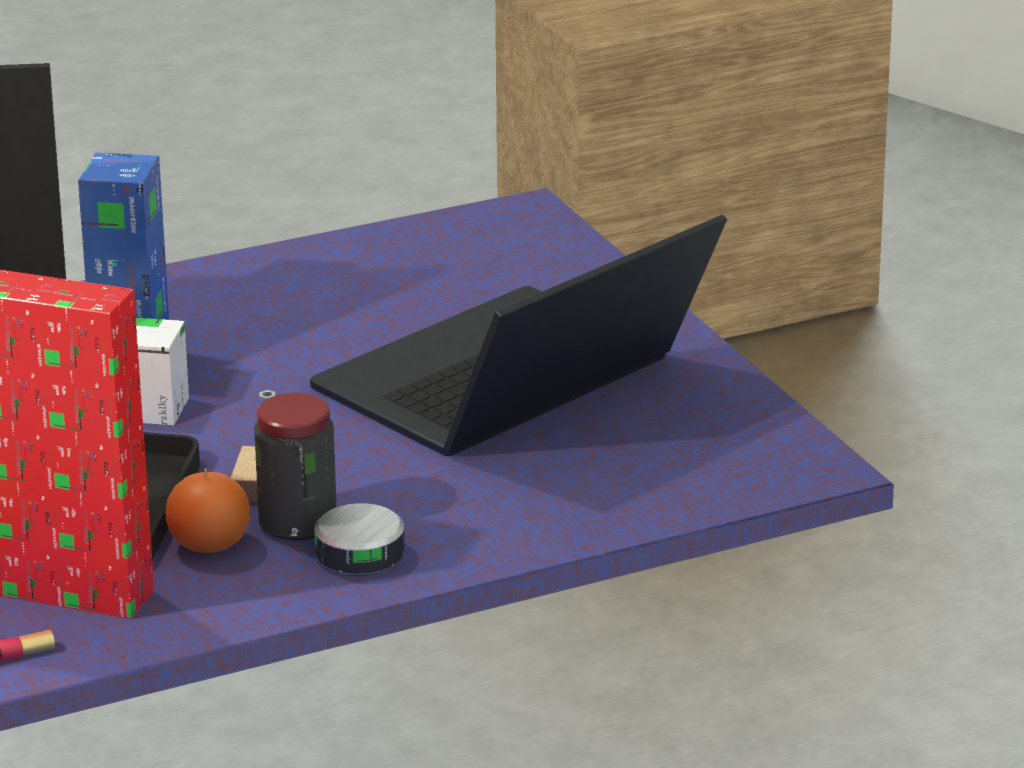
> Is the can seen at 359,539 less than 2.1 m from the camera?
no
> How far does the camera sit from the battery seen at 26,645, in m? Use a full sentence.
The camera depth at the battery seen at 26,645 is 3.02 m.
> For this image, determine the depth of the box seen at 125,228. (in m) Use a full sentence.
Relative to the camera, the box seen at 125,228 sits at a depth of 3.43 m.
> Is the jar seen at 294,464 further away from the camera than the point at 448,626?
no
> Is it the point at 1023,346 or the point at 198,480 that's closer to the camera? Use a full sentence.
Of the point at 1023,346 and the point at 198,480, the lower depth value goes to the point at 198,480.
> i need the depth for the point at 479,434
(in m) Use a full sentence.
The z-distance from the camera to the point at 479,434 is 3.37 m.
> how far away is the can seen at 359,539 from the box seen at 125,228
(in m) Use a full sentence.
The box seen at 125,228 and the can seen at 359,539 sit about 0.49 m from each other.
> does the point at 449,356 sit further than 8.7 m away from the lens
no
